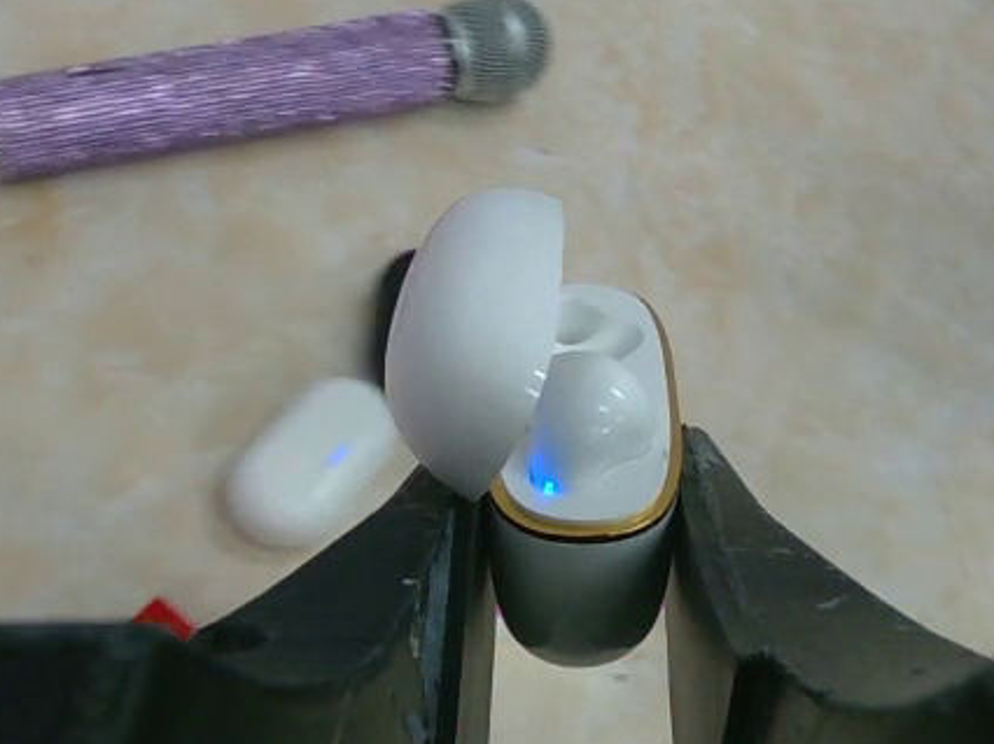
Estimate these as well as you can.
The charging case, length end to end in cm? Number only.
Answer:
5.4
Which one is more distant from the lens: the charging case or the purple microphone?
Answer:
purple microphone
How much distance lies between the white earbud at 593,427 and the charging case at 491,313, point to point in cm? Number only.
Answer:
1.7
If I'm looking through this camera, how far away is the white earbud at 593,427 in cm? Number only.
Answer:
11.2
